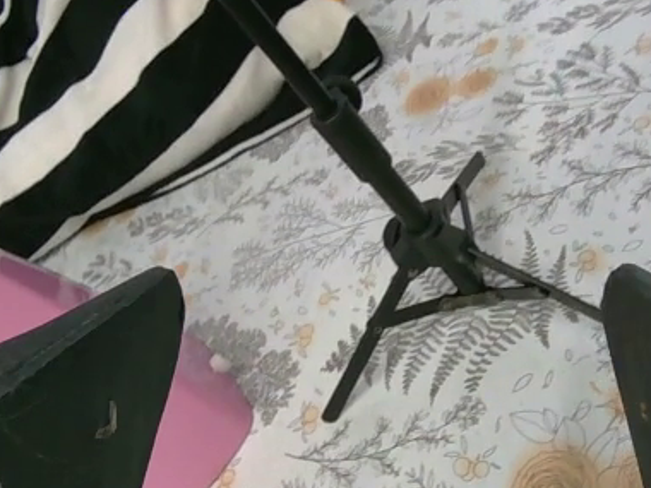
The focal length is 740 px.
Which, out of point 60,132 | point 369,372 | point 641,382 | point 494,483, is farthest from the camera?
point 60,132

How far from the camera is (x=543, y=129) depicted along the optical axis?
0.455 m

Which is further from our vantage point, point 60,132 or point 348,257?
point 60,132

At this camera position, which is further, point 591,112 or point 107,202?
point 107,202

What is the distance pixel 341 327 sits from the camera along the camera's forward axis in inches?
18.05

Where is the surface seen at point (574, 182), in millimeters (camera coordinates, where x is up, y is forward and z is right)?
(36, 415, 144)

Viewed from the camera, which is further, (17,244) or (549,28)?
(17,244)

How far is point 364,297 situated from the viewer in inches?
18.24

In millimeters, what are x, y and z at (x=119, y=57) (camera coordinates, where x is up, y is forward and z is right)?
(163, 652, -178)

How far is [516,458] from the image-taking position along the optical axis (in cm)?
34.3

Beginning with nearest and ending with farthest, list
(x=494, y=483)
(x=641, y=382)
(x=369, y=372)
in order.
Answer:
(x=641, y=382) < (x=494, y=483) < (x=369, y=372)

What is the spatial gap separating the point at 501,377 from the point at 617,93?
0.195 m

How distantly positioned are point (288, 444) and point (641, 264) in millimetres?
217

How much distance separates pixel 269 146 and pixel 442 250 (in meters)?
0.307

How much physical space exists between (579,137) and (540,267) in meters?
0.093

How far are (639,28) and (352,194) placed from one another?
225 mm

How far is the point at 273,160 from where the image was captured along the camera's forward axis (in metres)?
0.617

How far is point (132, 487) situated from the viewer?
128 mm

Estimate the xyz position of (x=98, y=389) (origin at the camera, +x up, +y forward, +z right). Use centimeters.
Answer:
(-2.1, 11.3, -3.3)

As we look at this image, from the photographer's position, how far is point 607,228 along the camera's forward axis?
38.5 centimetres

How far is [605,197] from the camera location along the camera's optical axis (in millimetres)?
396

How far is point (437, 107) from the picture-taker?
0.533 m

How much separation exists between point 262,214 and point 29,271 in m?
0.210
